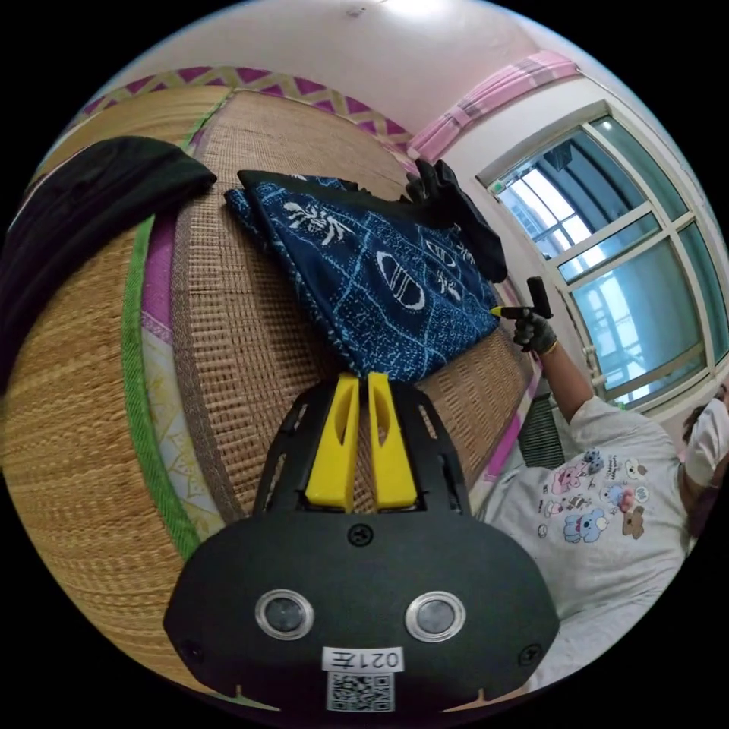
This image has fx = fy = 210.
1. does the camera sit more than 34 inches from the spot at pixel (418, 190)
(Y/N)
N
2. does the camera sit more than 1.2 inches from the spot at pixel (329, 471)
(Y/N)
Y
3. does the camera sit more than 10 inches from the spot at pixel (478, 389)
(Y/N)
Y
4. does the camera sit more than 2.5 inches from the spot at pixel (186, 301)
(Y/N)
Y
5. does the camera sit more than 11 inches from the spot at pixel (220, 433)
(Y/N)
N
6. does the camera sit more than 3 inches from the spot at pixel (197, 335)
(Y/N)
Y
